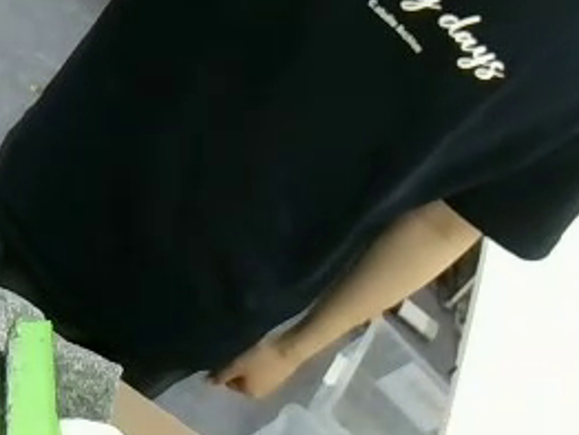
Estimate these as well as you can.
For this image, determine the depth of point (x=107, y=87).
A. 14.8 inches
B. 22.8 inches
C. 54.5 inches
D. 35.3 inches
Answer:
B
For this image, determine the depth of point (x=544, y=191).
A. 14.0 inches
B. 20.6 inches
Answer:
B
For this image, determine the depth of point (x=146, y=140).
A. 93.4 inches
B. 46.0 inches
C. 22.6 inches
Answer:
C
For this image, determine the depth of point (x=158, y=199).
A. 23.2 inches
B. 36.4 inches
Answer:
A
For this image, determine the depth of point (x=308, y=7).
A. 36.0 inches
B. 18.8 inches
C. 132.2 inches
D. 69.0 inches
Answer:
B
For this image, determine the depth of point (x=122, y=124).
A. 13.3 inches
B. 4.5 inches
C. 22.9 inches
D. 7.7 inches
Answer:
C
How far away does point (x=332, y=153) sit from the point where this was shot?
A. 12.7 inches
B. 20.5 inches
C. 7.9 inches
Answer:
B
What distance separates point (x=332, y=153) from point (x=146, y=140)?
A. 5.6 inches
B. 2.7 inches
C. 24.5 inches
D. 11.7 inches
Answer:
A
